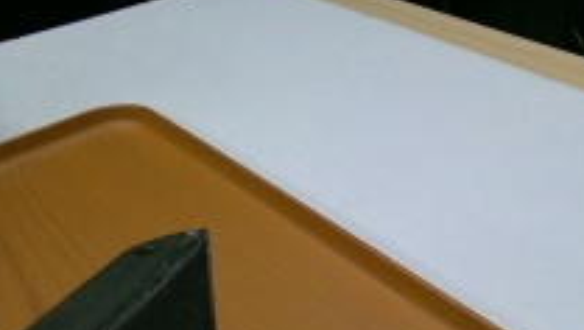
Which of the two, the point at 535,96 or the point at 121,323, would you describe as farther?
the point at 535,96

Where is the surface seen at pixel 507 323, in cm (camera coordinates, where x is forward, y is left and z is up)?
(25.8, -9.7, -7.1)

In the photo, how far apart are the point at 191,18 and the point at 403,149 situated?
32.6 centimetres

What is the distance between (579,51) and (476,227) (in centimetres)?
139.8

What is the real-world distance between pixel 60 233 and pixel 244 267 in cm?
11.1

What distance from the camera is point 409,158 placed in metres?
0.380

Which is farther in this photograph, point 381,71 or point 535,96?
point 381,71

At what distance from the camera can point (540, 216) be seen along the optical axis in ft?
1.029

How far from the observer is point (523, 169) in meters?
0.354

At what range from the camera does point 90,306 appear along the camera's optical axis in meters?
0.073

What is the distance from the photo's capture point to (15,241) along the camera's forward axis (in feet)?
1.170

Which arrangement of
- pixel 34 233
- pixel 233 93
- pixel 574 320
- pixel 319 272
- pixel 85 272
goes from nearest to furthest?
pixel 574 320
pixel 319 272
pixel 85 272
pixel 34 233
pixel 233 93

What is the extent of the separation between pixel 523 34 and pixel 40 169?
1.313 m

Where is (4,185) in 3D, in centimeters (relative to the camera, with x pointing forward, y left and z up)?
(40.8, 17.1, -1.4)

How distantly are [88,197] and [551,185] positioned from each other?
0.896 feet

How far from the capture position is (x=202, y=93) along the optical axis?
0.491 m

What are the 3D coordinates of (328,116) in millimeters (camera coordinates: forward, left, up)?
(439, -28, 34)

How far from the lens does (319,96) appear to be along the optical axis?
0.466 meters

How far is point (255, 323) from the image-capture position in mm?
277

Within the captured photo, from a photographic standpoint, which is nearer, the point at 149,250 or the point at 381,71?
the point at 149,250

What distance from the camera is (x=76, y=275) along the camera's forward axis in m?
0.326

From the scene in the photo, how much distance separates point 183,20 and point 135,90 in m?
0.150

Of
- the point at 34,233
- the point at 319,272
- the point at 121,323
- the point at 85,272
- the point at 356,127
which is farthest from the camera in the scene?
the point at 356,127
